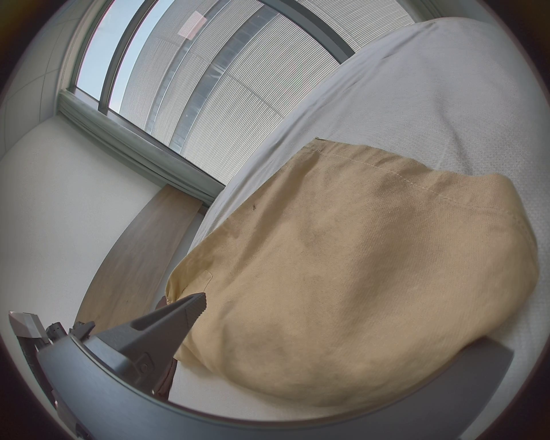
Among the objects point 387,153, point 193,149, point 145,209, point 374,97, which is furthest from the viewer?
point 193,149

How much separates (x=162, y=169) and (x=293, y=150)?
127.8 cm

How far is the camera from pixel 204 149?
3.804ft

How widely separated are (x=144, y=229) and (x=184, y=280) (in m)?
0.934

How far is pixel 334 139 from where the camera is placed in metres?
0.168

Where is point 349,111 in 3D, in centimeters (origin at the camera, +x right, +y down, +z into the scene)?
(11.1, -16.2, 17.7)

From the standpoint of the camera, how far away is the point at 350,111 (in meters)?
0.175

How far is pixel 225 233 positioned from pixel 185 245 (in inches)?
39.26

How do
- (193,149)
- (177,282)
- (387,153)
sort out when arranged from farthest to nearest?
(193,149) > (177,282) > (387,153)

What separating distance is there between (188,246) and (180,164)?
67.2 centimetres

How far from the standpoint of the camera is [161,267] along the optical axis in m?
0.795

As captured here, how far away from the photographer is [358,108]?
0.524 feet

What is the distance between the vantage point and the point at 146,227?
0.860 meters

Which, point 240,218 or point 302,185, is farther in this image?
point 240,218

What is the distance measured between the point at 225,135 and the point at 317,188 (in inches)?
50.23

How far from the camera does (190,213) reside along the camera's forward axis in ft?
3.819

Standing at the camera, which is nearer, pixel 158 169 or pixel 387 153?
pixel 387 153

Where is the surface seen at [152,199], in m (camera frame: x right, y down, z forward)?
(-0.998, -0.166, 0.995)

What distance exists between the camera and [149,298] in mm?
645

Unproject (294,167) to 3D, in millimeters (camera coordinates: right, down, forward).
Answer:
(23, -61, 165)

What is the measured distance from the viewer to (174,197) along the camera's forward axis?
1150mm

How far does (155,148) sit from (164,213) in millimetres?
544

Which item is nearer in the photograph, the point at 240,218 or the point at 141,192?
the point at 240,218
